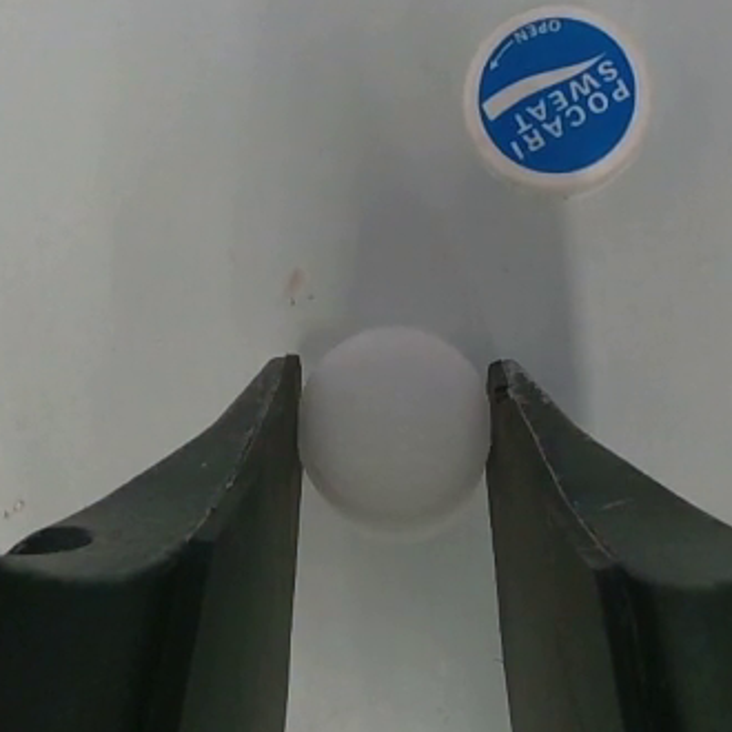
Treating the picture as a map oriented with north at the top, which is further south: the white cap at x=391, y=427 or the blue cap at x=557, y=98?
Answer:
the white cap
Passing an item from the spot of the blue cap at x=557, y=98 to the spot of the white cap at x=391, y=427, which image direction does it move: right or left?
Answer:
left
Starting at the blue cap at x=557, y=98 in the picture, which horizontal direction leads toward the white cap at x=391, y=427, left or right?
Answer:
left
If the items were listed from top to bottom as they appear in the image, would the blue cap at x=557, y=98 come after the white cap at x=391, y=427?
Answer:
no
